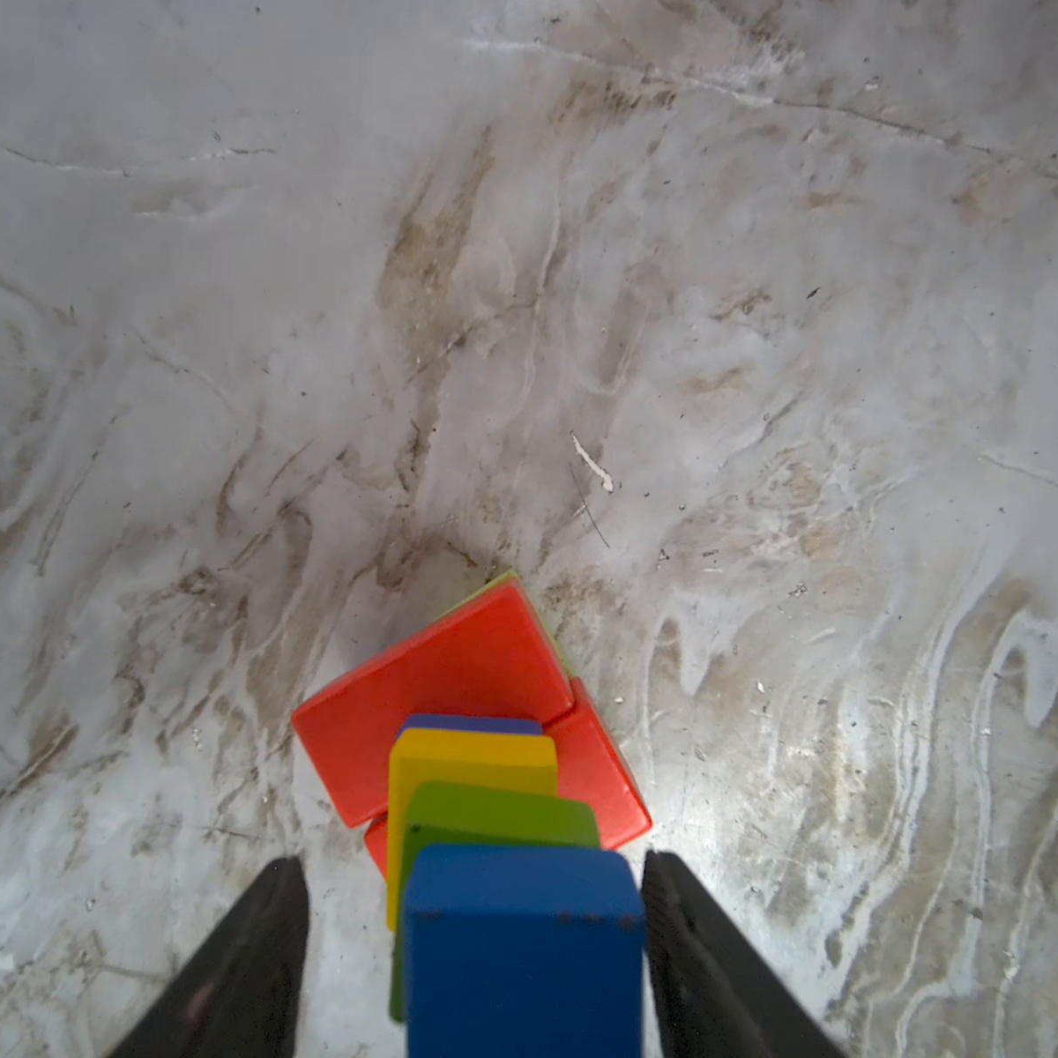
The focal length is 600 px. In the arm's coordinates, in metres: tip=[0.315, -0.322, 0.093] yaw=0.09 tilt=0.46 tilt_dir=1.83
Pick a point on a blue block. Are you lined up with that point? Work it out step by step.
Blue block: pixel (521, 923)
Going straight down, the gripper lands at: (475, 900)
Offset right in the picture: about 0.007 m
Offset up in the picture: about 0.009 m, ignoring height (the point only appears below the landing spot because of the viewpoint)
Picture right, in the arm's axes = (cos(yaw), sin(yaw)) = (cos(0.09), sin(0.09)) = (0.996, 0.090)
Picture up, in the arm's axes = (-sin(yaw), cos(yaw)) = (-0.090, 0.996)
Move = offset right * picture right + offset up * picture up = 0.007 * (0.996, 0.090) + 0.009 * (-0.090, 0.996) = (0.006, 0.010) m
Target = tip + move = (0.315, -0.322) + (0.006, 0.010) = (0.321, -0.312) m
Length of the move = sqrt(0.006^2 + 0.010^2) = 0.012 m
Lined up (within 0.02 m)? 0.012 < 0.02, so yes
